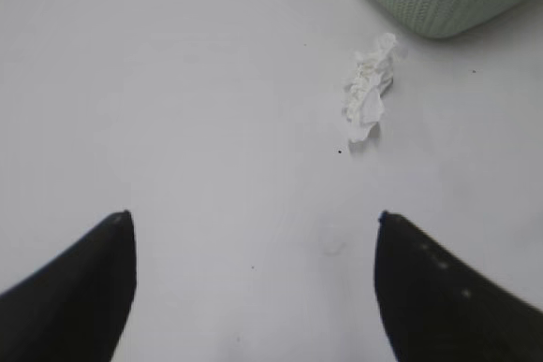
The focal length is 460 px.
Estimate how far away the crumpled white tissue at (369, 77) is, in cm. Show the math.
True size ~ 9.6 cm
Opposite edges: (350, 143), (383, 33)
Size in pixels = sqrt((383 - 350)**2 + (143 - 33)**2) = 115 px
Depth = focal length * true size / size in pixels = 460 * 9.6 / 115 = 38.4 cm
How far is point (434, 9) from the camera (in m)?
0.372
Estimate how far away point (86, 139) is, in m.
0.386
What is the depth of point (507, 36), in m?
0.425
